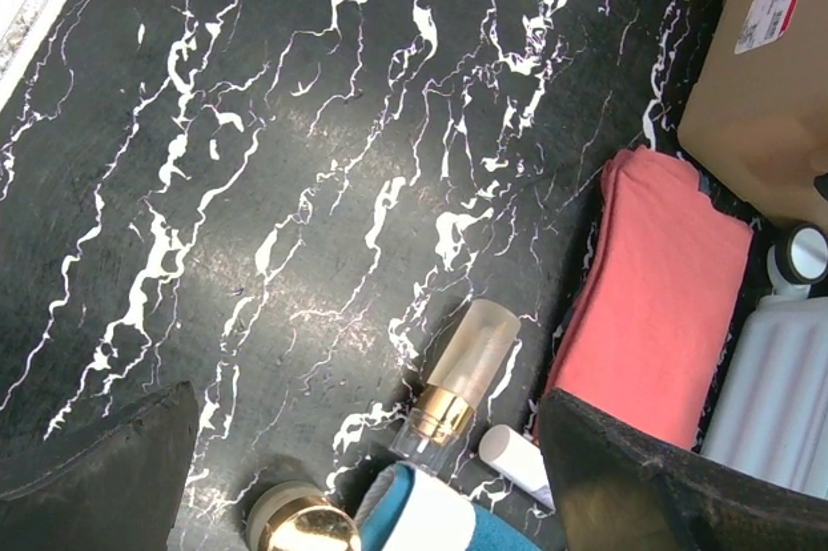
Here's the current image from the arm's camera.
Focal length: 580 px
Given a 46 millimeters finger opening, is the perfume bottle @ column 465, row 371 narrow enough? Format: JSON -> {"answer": true}
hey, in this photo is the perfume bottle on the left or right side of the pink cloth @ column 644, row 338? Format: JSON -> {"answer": "left"}
